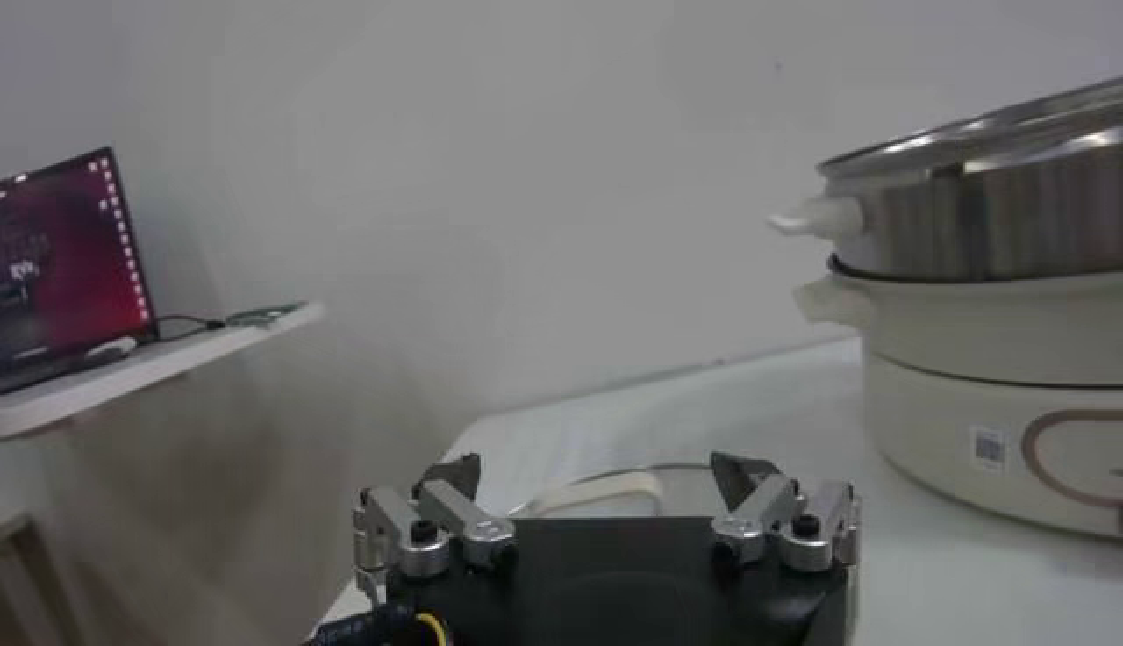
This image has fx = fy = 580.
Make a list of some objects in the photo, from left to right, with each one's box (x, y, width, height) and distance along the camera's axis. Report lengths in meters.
white wall shelf: [0, 304, 325, 138]; 0.406 m
black laptop: [0, 147, 156, 246]; 0.755 m
white electric cooker: [770, 79, 353, 458]; 0.289 m
stainless steel steamer pot: [770, 79, 353, 204]; 0.263 m

